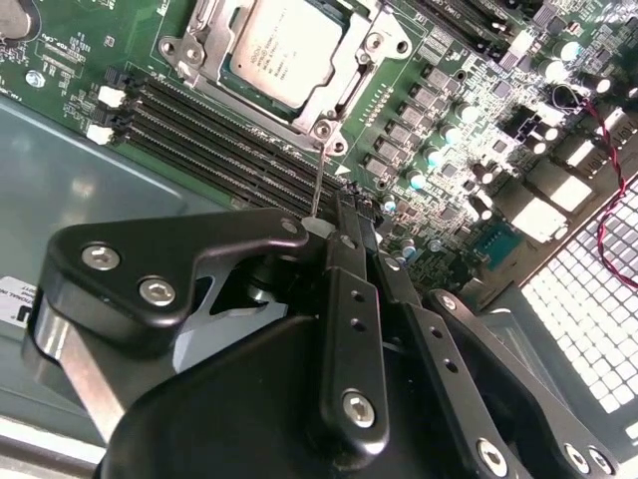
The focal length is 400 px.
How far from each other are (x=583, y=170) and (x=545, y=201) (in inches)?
1.08

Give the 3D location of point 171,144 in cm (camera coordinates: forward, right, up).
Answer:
(20.5, -7.6, 4.9)

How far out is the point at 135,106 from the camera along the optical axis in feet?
0.63

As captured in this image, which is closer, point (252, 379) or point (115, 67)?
point (252, 379)

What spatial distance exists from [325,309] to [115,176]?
0.550 feet

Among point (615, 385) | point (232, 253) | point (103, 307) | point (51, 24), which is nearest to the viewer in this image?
point (103, 307)

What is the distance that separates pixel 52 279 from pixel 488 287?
21.2 centimetres

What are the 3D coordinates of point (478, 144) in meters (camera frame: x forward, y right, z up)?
(0.206, 0.085, 0.049)

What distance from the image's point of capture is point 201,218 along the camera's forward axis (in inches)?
3.82

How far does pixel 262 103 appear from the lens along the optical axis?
194 mm

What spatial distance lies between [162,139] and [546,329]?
0.689 ft

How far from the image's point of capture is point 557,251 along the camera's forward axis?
0.649 ft

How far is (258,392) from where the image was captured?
0.07m

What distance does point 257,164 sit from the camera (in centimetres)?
21.1

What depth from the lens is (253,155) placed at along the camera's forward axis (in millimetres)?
208

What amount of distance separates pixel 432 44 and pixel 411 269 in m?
0.13

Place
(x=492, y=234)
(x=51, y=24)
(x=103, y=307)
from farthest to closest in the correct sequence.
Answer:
(x=492, y=234) > (x=51, y=24) > (x=103, y=307)

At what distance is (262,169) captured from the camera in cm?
21.2

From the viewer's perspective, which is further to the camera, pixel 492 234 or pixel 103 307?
pixel 492 234

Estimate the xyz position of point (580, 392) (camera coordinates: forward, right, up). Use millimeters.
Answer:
(155, 104, -62)

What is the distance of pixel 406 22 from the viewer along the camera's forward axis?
178 mm

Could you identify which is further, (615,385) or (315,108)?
(315,108)

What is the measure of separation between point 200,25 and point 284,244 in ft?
0.41
